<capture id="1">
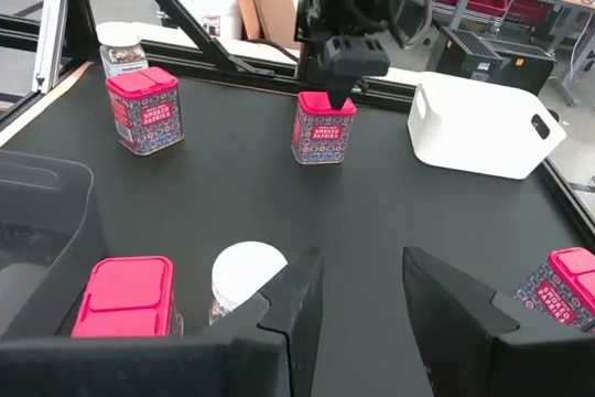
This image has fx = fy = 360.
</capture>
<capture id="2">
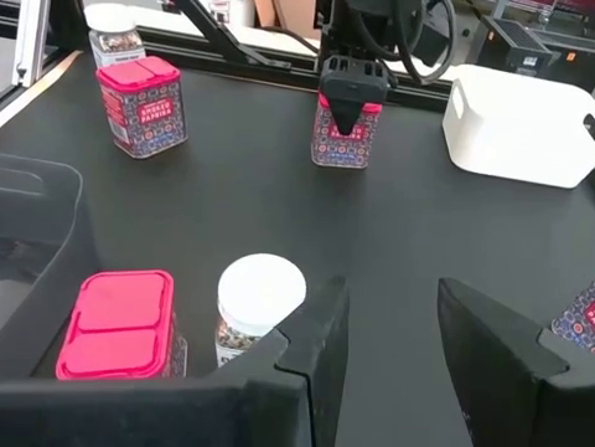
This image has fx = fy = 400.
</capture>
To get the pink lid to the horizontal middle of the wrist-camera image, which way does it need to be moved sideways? right
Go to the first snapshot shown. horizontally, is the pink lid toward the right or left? left
